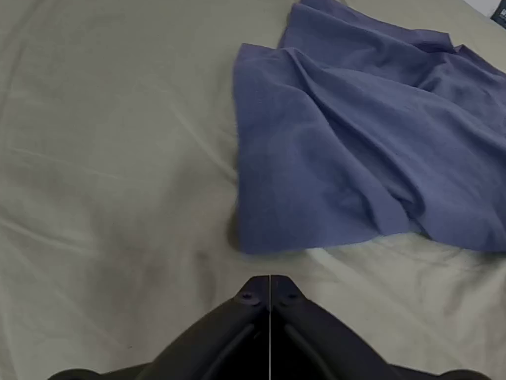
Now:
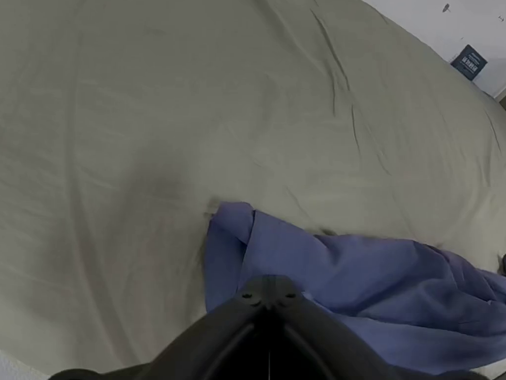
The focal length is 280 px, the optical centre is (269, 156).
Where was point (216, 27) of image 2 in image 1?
[186, 0]
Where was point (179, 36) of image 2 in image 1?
[134, 19]
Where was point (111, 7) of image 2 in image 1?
[59, 6]
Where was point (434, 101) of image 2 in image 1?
[486, 59]
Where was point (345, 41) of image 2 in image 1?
out of view
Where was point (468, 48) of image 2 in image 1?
out of view
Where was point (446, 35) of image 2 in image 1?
out of view
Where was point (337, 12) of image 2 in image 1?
out of view
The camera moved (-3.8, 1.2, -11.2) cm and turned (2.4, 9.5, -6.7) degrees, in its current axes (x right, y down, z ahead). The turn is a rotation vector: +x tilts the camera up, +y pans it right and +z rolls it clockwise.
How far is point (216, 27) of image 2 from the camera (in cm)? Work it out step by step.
In image 1: (186, 0)
Lens distortion: too large to triangulate
Depth ≈ 36.9 cm
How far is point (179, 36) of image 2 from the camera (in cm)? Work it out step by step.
In image 1: (134, 19)
Lens distortion: too large to triangulate
Depth ≈ 32.5 cm
